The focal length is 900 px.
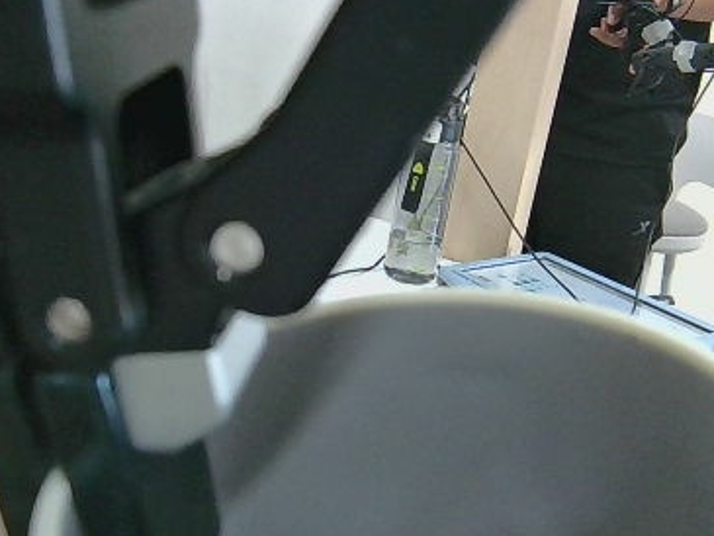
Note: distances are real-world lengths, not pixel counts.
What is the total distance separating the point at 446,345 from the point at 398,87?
0.062 m

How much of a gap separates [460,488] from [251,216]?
0.219 feet

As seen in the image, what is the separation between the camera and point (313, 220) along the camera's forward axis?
0.093 meters

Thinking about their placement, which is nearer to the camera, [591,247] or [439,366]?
[439,366]

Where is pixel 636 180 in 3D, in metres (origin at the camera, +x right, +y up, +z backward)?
(0.461, 0.143, -1.513)

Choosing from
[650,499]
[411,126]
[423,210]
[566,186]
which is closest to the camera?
[411,126]

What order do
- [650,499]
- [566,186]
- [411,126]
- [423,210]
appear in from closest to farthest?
[411,126] < [650,499] < [423,210] < [566,186]

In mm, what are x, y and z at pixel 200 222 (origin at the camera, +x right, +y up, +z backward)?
(-17, 5, -96)

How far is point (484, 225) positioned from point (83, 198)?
1.180 meters

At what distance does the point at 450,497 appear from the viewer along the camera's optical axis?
0.141 metres

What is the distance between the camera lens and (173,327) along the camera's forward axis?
10.4cm

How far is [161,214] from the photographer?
0.098 m

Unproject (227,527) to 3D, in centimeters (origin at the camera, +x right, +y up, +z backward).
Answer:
(-1.9, -3.8, -13.0)

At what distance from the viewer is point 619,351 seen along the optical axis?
12.6cm

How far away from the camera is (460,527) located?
140 millimetres

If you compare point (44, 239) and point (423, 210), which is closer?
point (44, 239)

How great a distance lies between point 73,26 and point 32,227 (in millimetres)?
23

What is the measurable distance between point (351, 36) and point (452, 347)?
66 millimetres

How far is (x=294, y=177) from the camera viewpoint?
91 mm

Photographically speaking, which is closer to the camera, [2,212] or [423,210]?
[2,212]

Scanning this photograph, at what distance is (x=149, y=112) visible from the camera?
111 mm

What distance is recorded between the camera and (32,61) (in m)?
0.088
